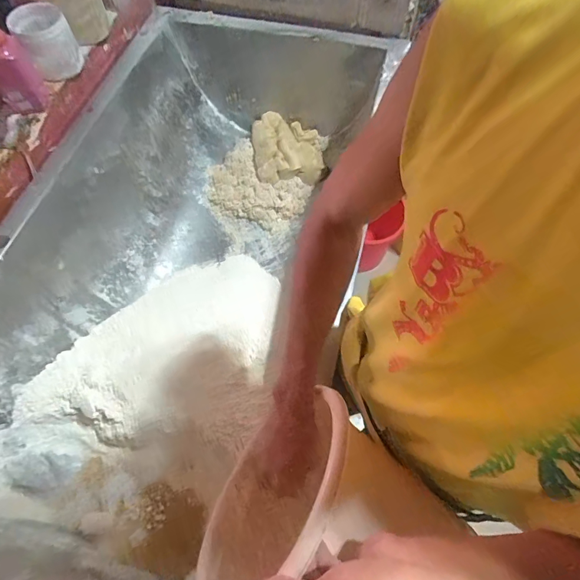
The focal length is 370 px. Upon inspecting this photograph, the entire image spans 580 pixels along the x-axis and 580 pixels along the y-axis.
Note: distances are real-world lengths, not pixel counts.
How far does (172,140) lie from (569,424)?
114.5 cm

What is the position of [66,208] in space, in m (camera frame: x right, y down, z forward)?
(-0.506, -0.185, 0.843)

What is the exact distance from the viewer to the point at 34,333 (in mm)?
798

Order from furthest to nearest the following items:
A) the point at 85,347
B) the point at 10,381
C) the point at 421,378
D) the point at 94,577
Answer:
1. the point at 85,347
2. the point at 10,381
3. the point at 94,577
4. the point at 421,378

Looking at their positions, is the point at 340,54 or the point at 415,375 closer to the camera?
the point at 415,375

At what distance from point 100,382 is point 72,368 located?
81 millimetres

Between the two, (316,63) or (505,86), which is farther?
(316,63)

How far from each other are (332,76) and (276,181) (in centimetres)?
34.4

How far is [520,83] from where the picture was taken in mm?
192

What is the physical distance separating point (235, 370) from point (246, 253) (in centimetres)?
40.7

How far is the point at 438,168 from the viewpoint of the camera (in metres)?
0.237

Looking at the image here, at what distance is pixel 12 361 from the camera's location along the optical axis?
760mm

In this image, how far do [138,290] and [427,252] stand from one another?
0.902 meters

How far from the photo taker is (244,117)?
1.236 meters

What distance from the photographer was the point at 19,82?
757 millimetres

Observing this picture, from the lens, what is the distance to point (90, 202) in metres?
0.891

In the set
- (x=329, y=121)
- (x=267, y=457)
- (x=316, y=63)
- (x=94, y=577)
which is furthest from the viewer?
(x=329, y=121)

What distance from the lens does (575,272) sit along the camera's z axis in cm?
18.2

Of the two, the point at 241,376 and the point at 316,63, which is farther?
the point at 316,63

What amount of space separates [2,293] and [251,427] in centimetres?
55.0

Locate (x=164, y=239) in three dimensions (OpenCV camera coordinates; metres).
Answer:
(-0.357, -0.144, 1.061)

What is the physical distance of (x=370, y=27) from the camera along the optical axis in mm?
935

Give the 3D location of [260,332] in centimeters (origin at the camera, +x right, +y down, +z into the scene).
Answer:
(-7.1, 10.4, 90.6)
